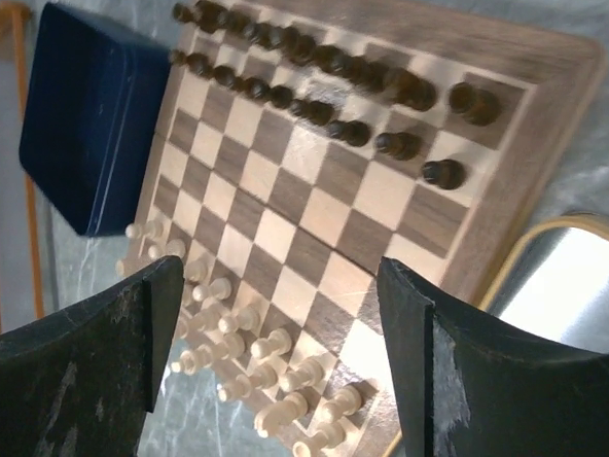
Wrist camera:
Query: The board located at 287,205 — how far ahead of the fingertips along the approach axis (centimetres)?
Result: The board located at 287,205: 11.0 centimetres.
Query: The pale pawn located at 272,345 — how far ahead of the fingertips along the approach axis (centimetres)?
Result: The pale pawn located at 272,345: 4.1 centimetres.
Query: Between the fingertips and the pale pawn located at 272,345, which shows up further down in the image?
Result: The pale pawn located at 272,345 is further down in the image.
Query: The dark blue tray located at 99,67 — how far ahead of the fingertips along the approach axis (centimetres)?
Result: The dark blue tray located at 99,67: 35.4 centimetres.
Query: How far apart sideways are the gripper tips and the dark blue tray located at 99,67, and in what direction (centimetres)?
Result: 21.5 centimetres to the left or so.
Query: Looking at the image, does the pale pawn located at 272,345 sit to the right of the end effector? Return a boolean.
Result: false
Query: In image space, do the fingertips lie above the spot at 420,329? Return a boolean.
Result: True.
